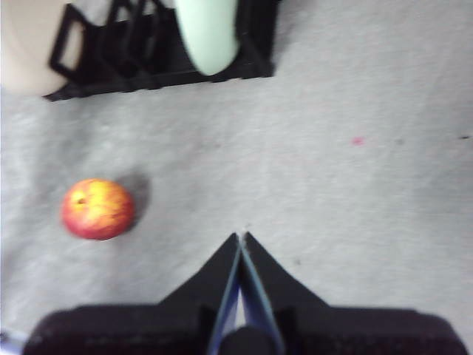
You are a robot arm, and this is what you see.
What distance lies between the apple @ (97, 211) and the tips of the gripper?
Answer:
11.3in
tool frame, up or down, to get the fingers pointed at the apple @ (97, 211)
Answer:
down
